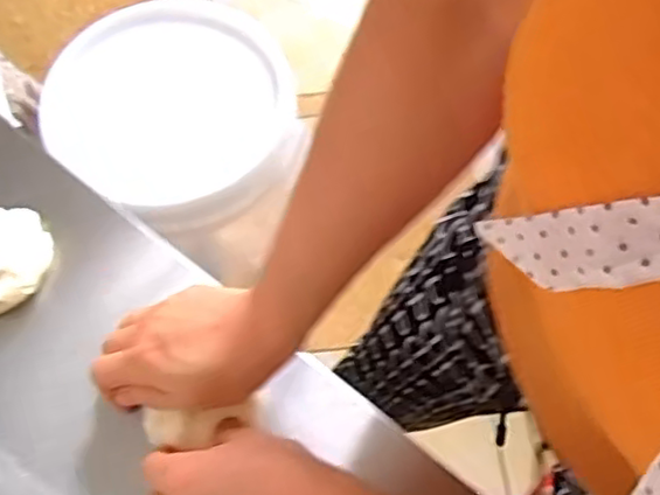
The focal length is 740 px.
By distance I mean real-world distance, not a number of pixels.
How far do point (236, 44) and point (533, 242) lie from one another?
2.885 feet

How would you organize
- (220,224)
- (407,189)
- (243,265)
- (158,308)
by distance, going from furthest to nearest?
(243,265)
(220,224)
(158,308)
(407,189)

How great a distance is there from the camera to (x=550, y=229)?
236mm

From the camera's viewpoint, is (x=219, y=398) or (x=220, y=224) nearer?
(x=219, y=398)

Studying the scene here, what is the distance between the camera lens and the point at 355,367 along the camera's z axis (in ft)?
2.662

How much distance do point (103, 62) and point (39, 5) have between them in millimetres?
655

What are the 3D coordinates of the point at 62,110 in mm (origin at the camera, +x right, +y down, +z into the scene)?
(-363, -186, 983)

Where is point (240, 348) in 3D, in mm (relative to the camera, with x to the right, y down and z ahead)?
(-52, 58, 425)

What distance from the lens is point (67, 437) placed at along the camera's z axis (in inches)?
27.54

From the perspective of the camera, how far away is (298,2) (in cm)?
156.3

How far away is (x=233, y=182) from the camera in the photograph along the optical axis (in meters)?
0.941

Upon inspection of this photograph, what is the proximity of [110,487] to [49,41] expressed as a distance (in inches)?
53.08

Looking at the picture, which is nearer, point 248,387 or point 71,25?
point 248,387

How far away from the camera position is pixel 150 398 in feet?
1.504

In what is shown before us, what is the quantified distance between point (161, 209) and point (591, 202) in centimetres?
77.0

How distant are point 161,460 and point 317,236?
0.158 metres

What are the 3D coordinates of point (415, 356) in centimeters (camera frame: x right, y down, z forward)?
(7.6, 9.8, 66.8)

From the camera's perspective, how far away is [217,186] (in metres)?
0.937

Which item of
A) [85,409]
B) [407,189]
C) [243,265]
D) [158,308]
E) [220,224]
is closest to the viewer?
[407,189]

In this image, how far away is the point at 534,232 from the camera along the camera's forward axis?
24.2cm

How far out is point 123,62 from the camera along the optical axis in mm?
1026

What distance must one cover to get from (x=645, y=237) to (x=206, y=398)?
305 mm

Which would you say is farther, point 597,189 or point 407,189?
point 407,189
